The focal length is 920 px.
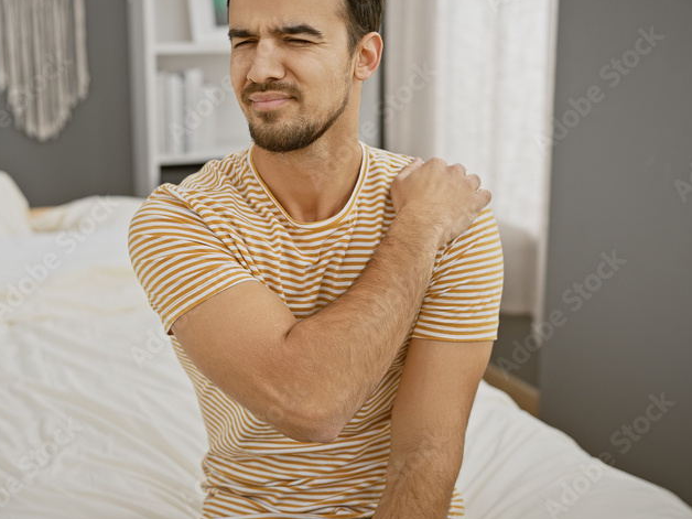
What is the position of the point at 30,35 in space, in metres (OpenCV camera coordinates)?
(-1.19, -0.85, 3.39)

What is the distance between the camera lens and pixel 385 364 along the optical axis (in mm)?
1075

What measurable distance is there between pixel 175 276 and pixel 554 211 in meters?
1.61

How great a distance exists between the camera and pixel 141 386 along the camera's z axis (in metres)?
1.89

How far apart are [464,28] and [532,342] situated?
1033mm

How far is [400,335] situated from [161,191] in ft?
1.22

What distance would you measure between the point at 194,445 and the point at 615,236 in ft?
3.84

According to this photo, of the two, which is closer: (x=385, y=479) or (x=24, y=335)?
(x=385, y=479)

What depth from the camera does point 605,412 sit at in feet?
7.77

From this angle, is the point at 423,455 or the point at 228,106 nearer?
the point at 423,455

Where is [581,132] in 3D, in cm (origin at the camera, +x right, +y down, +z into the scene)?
(59, -32, 235)

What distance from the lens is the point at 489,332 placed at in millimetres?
1198

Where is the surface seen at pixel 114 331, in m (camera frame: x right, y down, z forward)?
(-0.56, 0.17, 2.19)

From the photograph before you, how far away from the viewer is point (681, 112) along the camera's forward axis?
2.01 m

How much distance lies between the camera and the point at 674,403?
2125mm

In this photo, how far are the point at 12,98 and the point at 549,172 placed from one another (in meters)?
2.06

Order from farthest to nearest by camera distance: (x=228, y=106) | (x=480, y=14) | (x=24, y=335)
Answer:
(x=228, y=106) → (x=480, y=14) → (x=24, y=335)

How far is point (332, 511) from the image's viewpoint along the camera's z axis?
1208mm

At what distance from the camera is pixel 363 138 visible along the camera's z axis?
3.54 m

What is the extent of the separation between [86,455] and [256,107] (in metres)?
0.81

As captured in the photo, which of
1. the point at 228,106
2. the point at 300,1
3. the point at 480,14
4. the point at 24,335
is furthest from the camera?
the point at 228,106

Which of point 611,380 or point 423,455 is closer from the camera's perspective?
point 423,455

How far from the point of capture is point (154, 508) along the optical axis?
1.47 m
